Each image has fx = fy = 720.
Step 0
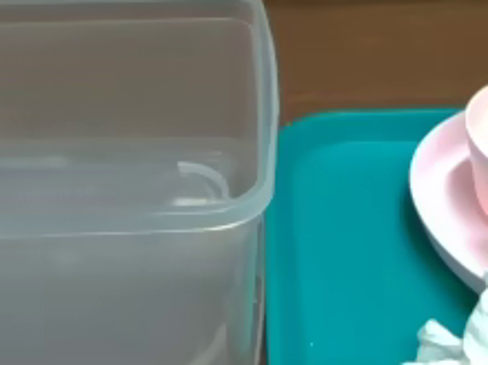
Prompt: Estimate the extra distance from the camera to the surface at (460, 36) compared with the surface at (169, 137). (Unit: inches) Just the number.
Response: 4.9

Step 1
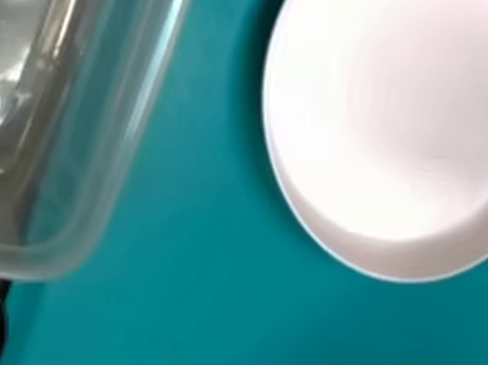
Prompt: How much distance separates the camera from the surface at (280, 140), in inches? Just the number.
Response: 13.5

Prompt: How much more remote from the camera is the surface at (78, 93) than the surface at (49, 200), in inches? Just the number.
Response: 1.8

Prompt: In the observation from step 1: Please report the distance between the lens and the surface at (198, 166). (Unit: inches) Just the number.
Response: 13.1

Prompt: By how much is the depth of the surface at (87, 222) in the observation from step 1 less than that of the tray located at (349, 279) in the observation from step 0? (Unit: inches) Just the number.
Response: 5.1

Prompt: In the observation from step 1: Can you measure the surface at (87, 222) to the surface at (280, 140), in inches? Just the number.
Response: 5.9

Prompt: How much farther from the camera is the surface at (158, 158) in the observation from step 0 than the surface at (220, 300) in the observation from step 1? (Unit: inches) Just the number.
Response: 2.5

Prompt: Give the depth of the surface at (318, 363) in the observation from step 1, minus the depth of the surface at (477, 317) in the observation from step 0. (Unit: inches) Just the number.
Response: 4.4

